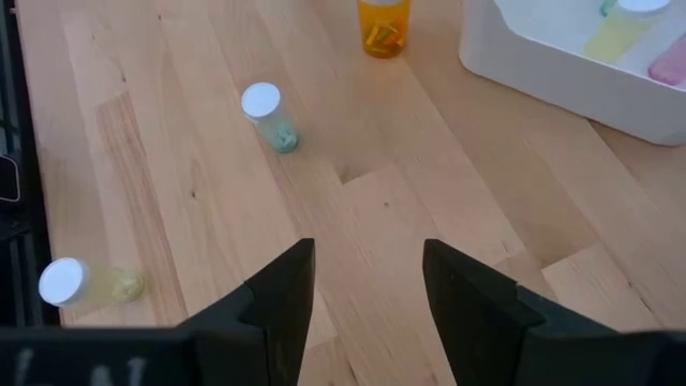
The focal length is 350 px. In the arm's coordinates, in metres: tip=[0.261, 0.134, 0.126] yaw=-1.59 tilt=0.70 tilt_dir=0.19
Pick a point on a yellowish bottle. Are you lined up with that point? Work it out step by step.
Yellowish bottle: at (393, 17)
Going straight down, the gripper lands at: (390, 284)
Gap right in the image ~ 0.012 m
Gap up in the image ~ 0.191 m
Image right, in the arm's axes = (cos(yaw), sin(yaw)) = (cos(-1.59), sin(-1.59)) = (-0.019, -1.000)
Image up, in the arm's axes = (-sin(yaw), cos(yaw)) = (1.000, -0.019)
Move = gap right * image right + gap up * image up = 0.012 * (-0.019, -1.000) + 0.191 * (1.000, -0.019) = (0.191, -0.016) m
Goal = tip + move = (0.261, 0.134) + (0.191, -0.016) = (0.452, 0.118) m
Distance to move = sqrt(0.191**2 + (-0.016)**2) = 0.192 m
Lined up (within 0.02 m)? 0.192 >= 0.02, so no
